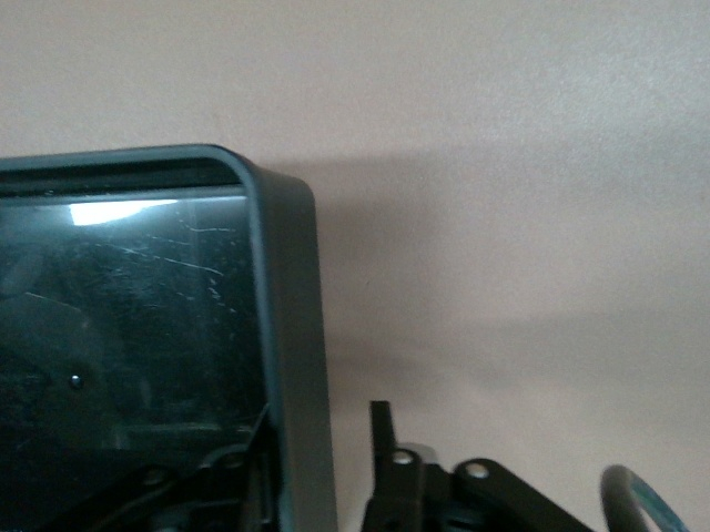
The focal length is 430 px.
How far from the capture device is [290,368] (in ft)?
0.420

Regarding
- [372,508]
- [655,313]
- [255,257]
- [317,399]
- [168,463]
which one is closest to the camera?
[372,508]

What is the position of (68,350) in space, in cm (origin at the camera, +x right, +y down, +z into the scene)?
(-14.7, 4.2, 21.5)

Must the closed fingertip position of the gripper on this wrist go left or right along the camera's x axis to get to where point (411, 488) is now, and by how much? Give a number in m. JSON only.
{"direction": "right", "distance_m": 0.023}

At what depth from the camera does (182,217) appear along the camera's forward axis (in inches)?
7.83

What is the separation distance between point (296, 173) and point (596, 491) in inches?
8.51

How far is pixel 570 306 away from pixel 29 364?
0.272 m

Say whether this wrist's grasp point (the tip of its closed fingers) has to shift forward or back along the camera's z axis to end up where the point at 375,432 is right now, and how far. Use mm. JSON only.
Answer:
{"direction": "back", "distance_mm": 28}

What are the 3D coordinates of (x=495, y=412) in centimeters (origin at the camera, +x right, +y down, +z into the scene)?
(6.9, 7.3, 21.6)

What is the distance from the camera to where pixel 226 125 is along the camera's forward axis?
206mm

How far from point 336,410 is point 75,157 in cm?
16.2

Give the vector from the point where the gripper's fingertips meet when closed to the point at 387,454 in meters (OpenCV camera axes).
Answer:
(0.019, -0.007, -0.044)

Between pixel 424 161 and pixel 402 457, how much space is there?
0.131 m

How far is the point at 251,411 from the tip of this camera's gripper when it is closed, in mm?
64

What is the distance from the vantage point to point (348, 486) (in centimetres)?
22.9

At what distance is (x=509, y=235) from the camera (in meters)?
0.200

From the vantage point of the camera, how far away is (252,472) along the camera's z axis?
0.379 feet

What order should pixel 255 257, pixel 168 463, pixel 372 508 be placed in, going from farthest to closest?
pixel 168 463 > pixel 255 257 > pixel 372 508

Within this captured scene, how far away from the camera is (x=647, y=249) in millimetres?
193

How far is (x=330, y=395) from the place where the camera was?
0.220 meters

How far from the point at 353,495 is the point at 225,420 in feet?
0.264

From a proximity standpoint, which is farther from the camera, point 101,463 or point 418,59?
point 101,463

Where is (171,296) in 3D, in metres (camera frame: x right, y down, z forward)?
(-0.090, 0.014, 0.206)

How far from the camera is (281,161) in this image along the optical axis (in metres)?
0.206

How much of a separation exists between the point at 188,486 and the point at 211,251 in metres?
0.113

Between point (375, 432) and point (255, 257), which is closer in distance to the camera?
point (255, 257)
